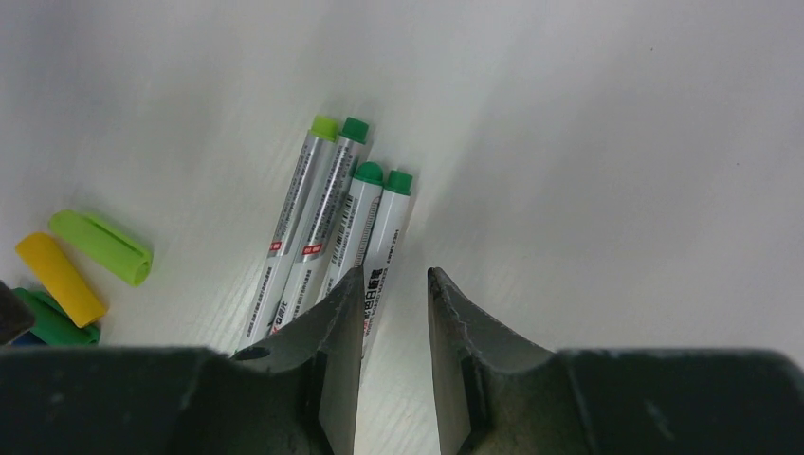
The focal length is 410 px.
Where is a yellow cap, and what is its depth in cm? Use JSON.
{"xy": [37, 248], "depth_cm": 16.3}
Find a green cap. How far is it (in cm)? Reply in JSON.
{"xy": [400, 180], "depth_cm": 14.9}
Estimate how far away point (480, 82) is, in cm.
15.0
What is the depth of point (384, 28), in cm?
15.0
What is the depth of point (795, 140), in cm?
14.6
